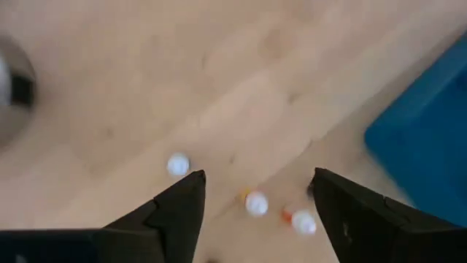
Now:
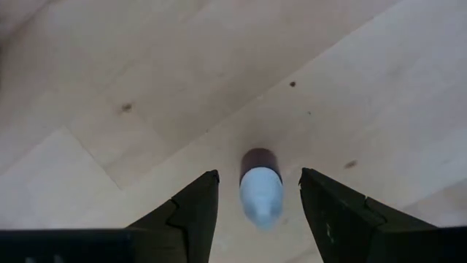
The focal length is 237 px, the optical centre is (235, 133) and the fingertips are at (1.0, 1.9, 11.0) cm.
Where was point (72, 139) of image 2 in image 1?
[69, 152]
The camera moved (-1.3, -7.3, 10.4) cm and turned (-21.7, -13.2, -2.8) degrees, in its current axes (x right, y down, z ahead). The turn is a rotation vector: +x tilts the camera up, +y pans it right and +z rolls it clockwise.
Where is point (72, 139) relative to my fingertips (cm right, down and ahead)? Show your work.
Match in image 1: (69, 152)
Lens distortion: small
Corrected for the turn = (69, 152) rotated by (21.7, 13.2, 2.8) degrees = (137, 57)
Parallax in y = 57 - 139 = -82 px
Pixels from centre = 57 - 133 = -76 px
Depth = (focal length × move down - pixels from centre × move ahead) / parallax = (237 × (-7.3) - (-76) × 10.4) / (-82) = (-1730.1 - (-790.4)) / (-82) = -939.7 / (-82) = 11.5 cm
Right of the camera = (x - centre x) × depth / focal length = (72 - 235) × 11.5 / 237 = -7.9 cm
Down from the camera = (y - centre y) × depth / focal length = (139 - 133) × 11.5 / 237 = 0.3 cm
From the fingertips = (right, down, depth) - fingertips = (-7.9, 0.3, 11.5) - (1.0, 1.9, 11.0) = (-8.9, -1.6, 0.5) cm
Would closing now pinch that exact spot? no
